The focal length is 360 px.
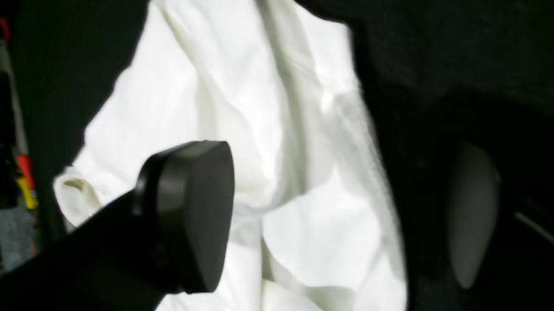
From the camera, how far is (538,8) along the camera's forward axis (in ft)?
0.28

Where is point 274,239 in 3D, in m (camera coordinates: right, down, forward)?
(-0.001, 0.039, 0.167)

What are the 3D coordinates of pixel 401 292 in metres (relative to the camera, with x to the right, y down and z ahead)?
(0.044, 0.049, 0.120)

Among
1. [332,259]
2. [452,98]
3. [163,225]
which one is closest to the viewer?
[163,225]

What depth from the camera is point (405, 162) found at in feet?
0.40

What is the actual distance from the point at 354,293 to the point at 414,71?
0.09 meters

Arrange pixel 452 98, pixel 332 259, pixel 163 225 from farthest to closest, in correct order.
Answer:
pixel 332 259, pixel 452 98, pixel 163 225

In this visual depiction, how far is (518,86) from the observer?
8.9 centimetres

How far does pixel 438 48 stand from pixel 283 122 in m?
0.07

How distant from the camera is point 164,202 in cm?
7.3

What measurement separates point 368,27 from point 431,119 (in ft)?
0.14

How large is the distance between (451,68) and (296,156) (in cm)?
7.1

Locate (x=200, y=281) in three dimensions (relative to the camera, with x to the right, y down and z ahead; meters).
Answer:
(-0.016, 0.027, 0.078)

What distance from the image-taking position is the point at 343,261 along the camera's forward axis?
13.9 centimetres

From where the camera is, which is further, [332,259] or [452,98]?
[332,259]

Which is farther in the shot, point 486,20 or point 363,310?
point 363,310

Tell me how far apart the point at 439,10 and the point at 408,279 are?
0.301 ft

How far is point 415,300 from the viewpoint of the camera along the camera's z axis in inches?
4.81

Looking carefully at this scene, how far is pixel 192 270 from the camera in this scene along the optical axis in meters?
0.08

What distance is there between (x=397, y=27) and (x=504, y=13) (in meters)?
0.03

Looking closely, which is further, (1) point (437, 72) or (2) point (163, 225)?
(1) point (437, 72)

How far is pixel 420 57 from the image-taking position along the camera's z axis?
111 mm

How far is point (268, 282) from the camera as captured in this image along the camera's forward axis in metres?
0.17
